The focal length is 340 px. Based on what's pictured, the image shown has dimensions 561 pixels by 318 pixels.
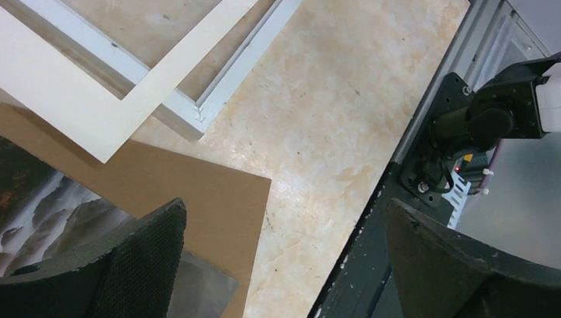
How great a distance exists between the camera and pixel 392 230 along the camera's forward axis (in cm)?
13.6

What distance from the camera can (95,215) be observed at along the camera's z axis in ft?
0.956

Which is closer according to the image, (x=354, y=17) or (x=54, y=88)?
(x=54, y=88)

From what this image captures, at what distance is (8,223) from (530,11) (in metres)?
0.775

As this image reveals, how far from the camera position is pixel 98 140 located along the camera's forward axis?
0.282m

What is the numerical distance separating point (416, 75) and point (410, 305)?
417mm

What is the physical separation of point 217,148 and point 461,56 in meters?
0.407

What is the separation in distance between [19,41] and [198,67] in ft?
0.479

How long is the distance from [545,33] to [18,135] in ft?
2.545

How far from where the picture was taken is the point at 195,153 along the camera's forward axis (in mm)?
335

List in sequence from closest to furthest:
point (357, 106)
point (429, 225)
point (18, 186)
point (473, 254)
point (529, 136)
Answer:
1. point (473, 254)
2. point (429, 225)
3. point (18, 186)
4. point (529, 136)
5. point (357, 106)

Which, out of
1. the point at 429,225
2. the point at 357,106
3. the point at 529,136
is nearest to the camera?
the point at 429,225

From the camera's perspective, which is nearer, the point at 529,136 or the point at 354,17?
the point at 529,136

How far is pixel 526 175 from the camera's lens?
529mm

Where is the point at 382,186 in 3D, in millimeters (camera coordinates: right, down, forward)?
(128, 34, 419)

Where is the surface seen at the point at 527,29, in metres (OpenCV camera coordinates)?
(0.435, -0.228, 0.585)

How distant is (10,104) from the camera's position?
281 millimetres

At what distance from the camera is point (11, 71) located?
0.266 meters

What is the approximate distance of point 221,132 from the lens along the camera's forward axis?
0.349 metres

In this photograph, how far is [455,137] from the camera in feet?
1.358

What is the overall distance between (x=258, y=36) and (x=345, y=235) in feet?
0.787

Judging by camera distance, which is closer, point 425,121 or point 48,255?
point 48,255

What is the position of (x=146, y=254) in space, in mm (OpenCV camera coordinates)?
(-42, 30, 105)
